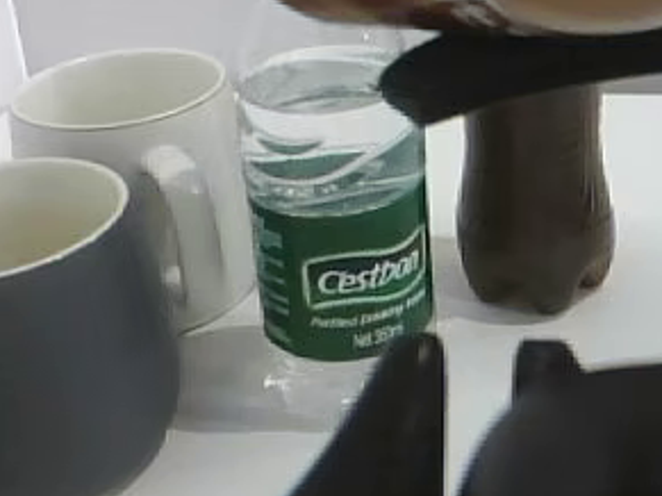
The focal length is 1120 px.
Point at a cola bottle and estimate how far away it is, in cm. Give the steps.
Pixel: (533, 215)
Endpoints: (460, 200), (608, 200)
Apparent size = 608 - 460 = 148 px
Physical size ≈ 5.7 cm
Depth = focal length * physical size / apparent size = 1120 * 5.7 / 148 = 43.1 cm
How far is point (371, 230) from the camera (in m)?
0.350
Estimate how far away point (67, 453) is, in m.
0.329
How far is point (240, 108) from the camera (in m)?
0.350
